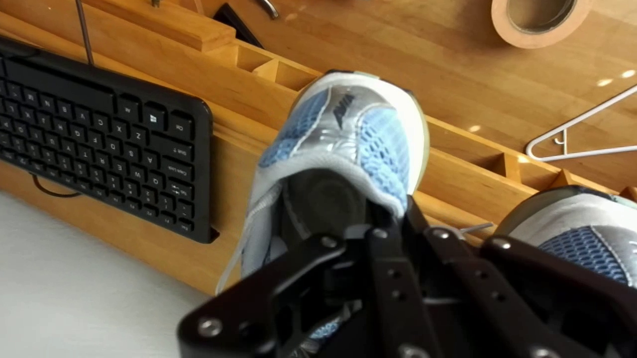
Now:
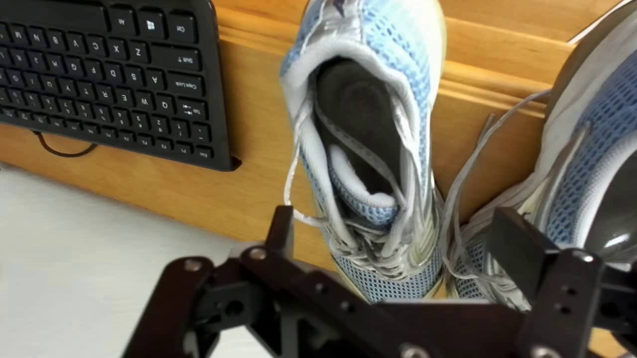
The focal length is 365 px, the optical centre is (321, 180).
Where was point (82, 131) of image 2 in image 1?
[75, 184]
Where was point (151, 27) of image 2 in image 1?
[153, 120]
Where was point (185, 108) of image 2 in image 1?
[173, 188]
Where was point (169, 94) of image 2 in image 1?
[161, 173]
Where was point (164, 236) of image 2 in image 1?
[138, 280]
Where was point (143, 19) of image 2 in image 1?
[147, 112]
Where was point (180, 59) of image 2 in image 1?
[175, 150]
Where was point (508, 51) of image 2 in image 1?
[465, 182]
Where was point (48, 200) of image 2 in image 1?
[31, 228]
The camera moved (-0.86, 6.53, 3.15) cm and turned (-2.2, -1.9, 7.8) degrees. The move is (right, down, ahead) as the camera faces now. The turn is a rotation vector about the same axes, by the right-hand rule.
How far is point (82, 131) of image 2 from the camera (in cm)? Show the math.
Match in image 1: (75, 184)
Lens distortion: small
Without the rotation = (75, 184) rotated by (2.2, 1.9, -7.8) degrees = (94, 202)
Parallax in y = 202 − 131 = 71 px
Pixels from centre = 202 − 180 = 22 px
Depth = (focal length × move down − pixels from centre × move ahead) / parallax = (365 × 6.53 − 22 × 3.15) / 71 = (2383.45 − 69.3) / 71 = 2314.15 / 71 = 32.6 cm
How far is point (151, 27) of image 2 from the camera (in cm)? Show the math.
Match in image 1: (153, 120)
Lens distortion: small
Without the rotation = (153, 120) rotated by (2.2, 1.9, -7.8) degrees = (159, 129)
Parallax in y = 129 − 27 = 102 px
Pixels from centre = 129 − 180 = -51 px
Depth = (focal length × move down − pixels from centre × move ahead) / parallax = (365 × 6.53 − (-51) × 3.15) / 102 = (2383.45 − (-160.65)) / 102 = 2544.1 / 102 = 24.9 cm
